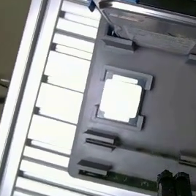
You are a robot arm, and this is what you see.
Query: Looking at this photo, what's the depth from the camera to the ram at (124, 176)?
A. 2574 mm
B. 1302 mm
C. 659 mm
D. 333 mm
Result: D
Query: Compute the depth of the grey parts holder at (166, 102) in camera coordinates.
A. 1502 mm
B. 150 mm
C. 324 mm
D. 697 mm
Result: C
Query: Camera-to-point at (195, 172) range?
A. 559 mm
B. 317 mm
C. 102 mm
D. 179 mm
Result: B
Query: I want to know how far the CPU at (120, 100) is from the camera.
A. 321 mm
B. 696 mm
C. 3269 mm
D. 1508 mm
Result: A
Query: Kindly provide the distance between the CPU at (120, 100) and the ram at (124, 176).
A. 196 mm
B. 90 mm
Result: B
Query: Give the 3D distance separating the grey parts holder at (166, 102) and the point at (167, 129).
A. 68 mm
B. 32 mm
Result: B
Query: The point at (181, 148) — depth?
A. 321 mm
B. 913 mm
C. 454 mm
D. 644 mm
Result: A
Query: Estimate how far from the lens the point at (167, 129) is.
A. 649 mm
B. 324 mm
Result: B
